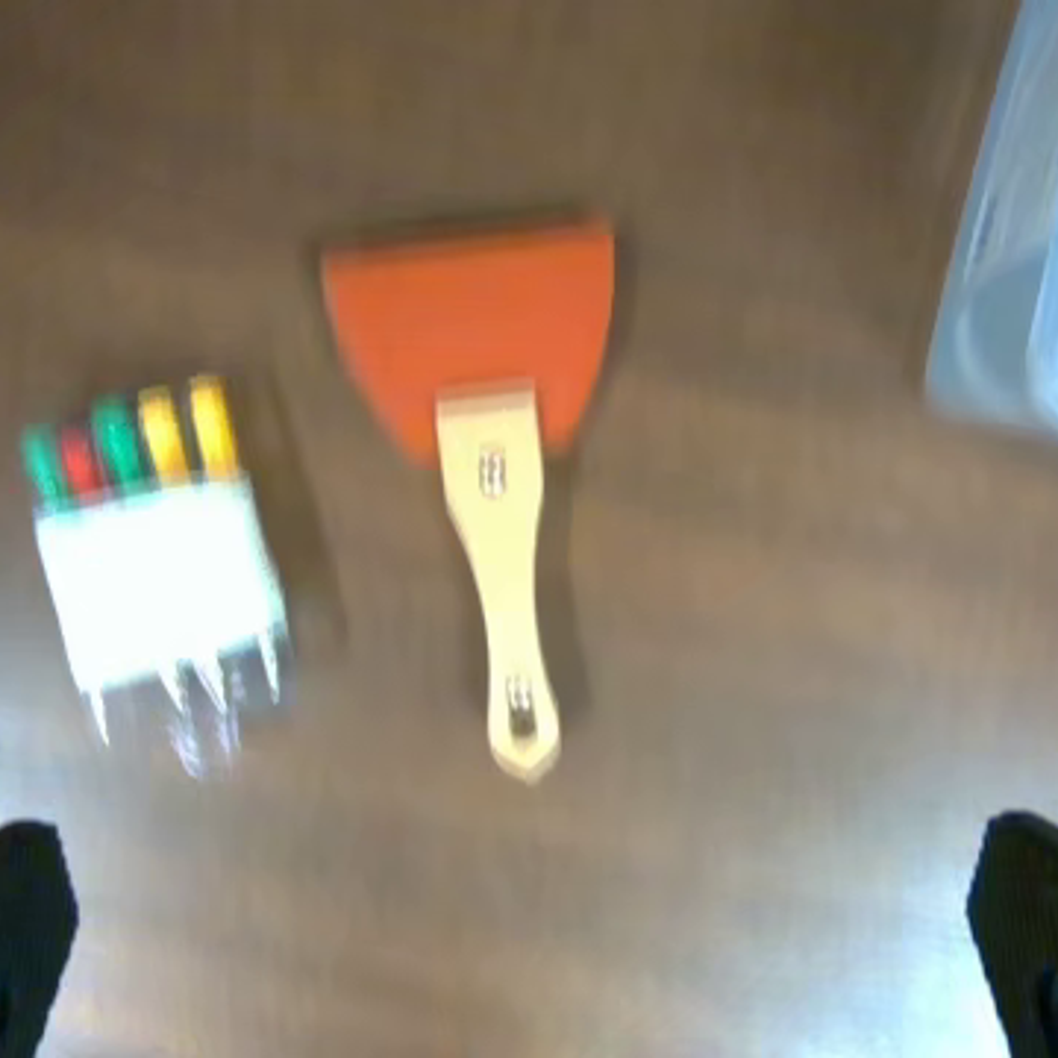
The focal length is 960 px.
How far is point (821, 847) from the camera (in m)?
0.351
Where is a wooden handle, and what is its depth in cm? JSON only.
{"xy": [483, 424], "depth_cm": 32.1}
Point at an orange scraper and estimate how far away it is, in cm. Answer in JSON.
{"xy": [471, 318], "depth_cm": 32.1}
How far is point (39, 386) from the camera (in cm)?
33.5
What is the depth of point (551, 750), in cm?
34.7
